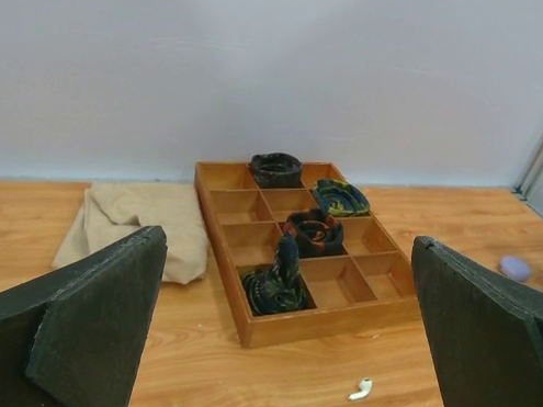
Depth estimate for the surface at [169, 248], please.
about 532 millimeters

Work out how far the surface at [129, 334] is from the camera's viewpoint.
about 122 millimeters

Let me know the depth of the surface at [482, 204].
about 893 millimeters

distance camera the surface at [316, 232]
about 628 millimeters

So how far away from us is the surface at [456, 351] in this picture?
about 108 millimeters

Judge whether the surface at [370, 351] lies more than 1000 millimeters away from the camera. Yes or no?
no

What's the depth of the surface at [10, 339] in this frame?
about 71 millimeters

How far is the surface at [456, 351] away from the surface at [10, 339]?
about 98 millimeters

